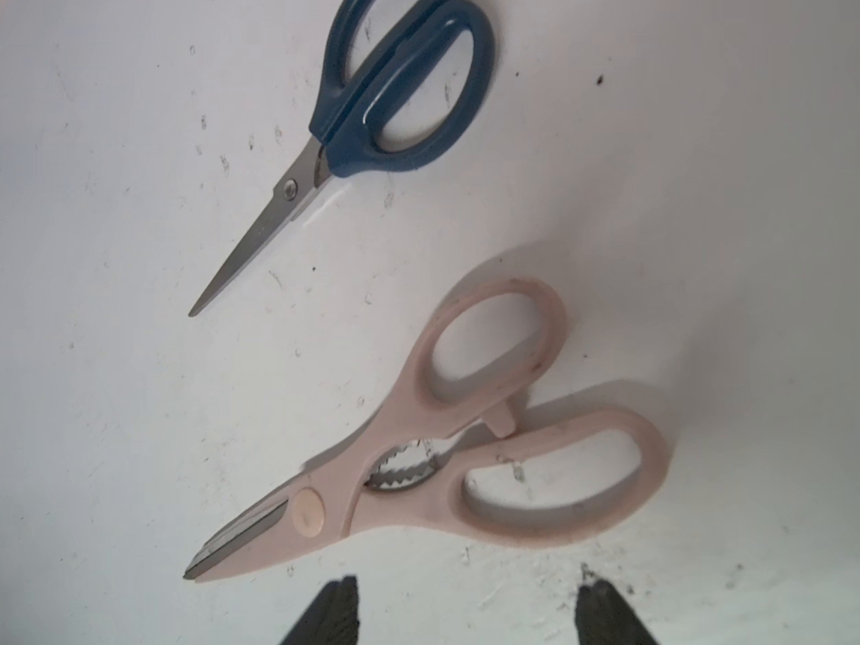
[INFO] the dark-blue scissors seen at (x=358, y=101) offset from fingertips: 3.6 cm to the left; 8.7 cm up; 11.4 cm forward
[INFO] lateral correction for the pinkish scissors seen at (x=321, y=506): 5.4 cm to the left
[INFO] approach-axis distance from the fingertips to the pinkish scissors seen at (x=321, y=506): 6.9 cm
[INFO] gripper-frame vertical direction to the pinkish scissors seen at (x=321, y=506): down
